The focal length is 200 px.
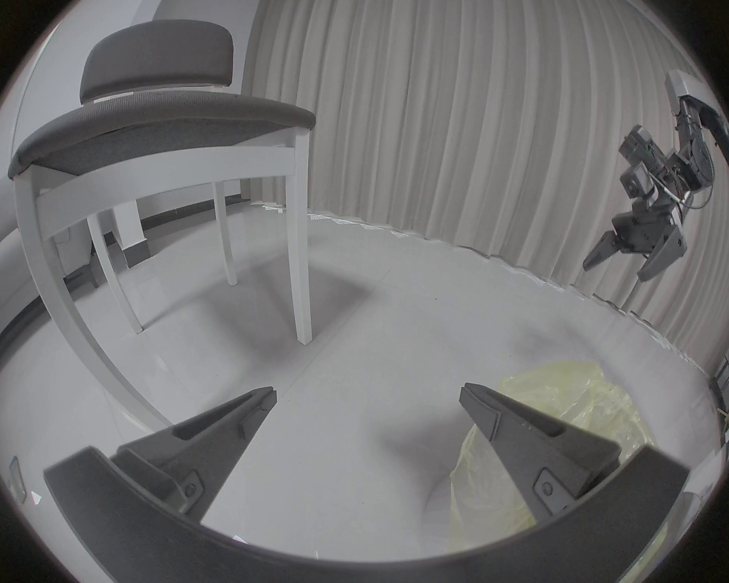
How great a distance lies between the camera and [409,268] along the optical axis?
84.2 cm

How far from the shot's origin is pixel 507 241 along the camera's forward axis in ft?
3.415

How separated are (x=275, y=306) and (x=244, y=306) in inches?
3.64

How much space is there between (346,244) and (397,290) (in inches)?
17.24

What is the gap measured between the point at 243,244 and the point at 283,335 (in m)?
0.683

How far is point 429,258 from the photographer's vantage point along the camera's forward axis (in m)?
0.970

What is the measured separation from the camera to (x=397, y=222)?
1268mm

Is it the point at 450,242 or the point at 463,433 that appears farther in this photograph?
the point at 450,242

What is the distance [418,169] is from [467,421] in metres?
1.241

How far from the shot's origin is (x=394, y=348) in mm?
473

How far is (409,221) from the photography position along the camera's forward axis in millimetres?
1253

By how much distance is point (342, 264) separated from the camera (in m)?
0.807

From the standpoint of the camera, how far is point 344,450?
0.273 meters

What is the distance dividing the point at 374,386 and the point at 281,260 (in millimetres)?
630

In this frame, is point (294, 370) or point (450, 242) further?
point (450, 242)

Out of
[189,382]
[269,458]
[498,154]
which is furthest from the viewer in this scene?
[498,154]

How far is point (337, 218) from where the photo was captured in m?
1.417

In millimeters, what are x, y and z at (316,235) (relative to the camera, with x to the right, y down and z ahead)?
(-264, -312, 1074)

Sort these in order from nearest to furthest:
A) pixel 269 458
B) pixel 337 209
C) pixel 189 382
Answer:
pixel 269 458 < pixel 189 382 < pixel 337 209

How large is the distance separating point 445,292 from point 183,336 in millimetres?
831

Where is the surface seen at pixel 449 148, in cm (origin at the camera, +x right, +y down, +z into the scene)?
(47.7, -79.5, 92.0)

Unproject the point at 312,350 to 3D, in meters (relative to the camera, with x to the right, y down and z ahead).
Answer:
(-0.118, 0.135, 0.437)

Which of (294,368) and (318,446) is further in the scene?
(294,368)
